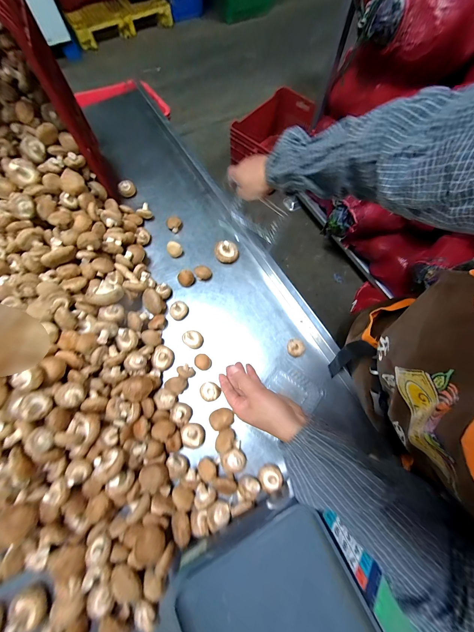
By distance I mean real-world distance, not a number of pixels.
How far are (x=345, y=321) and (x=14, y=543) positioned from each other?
1497mm

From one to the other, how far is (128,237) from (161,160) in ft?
1.230

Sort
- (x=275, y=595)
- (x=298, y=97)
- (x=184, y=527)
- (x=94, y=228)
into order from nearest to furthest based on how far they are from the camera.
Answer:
(x=275, y=595)
(x=184, y=527)
(x=94, y=228)
(x=298, y=97)

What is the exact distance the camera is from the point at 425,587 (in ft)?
0.773

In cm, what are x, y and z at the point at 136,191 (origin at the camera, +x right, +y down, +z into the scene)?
(-31.8, -39.3, 74.3)

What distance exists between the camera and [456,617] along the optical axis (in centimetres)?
21.1

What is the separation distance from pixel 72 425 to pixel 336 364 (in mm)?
515

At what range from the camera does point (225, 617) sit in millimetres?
341

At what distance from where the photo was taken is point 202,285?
0.646m

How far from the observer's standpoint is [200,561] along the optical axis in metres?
0.364

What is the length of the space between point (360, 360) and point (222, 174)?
1982 millimetres

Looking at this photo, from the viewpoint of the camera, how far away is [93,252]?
1.788 feet

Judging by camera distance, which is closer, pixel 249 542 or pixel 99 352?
pixel 249 542

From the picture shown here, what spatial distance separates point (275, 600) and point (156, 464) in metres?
0.279

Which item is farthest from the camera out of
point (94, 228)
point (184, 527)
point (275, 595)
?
point (94, 228)

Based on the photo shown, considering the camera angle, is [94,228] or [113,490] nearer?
[113,490]

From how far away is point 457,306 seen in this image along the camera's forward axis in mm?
214

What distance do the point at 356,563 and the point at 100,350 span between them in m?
0.597

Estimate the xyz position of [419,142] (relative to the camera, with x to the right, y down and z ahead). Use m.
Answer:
(0.204, -0.194, 0.262)

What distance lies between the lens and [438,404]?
23.8 cm

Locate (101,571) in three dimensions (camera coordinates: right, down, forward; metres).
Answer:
(-0.238, 0.449, 0.412)

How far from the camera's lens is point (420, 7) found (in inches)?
28.96

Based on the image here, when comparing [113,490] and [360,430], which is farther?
[360,430]
